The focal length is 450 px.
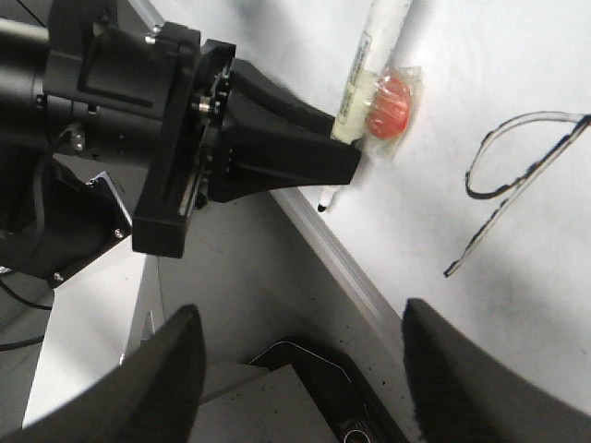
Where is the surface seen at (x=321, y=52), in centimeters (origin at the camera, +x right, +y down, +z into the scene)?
(1.3, -8.9, 25.3)

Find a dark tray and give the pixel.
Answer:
[314, 378]

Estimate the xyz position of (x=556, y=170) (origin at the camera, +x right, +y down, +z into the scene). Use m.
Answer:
(0.097, -0.016, 0.172)

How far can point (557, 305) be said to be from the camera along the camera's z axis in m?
0.18

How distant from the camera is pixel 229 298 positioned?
4.397 ft

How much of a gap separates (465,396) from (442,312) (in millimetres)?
164

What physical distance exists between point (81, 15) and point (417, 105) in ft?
0.48

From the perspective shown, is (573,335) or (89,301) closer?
(573,335)

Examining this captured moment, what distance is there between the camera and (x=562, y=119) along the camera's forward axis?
16.7cm

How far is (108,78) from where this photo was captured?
187 millimetres

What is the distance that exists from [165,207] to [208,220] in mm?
1261

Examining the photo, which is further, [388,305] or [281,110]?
[388,305]

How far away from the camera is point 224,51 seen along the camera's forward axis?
22.3 centimetres

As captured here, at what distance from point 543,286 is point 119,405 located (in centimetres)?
17.2

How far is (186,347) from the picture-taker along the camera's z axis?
0.10m

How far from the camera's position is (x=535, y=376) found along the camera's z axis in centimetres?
19.7

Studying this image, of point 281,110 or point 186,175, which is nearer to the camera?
point 186,175

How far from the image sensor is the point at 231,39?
321mm
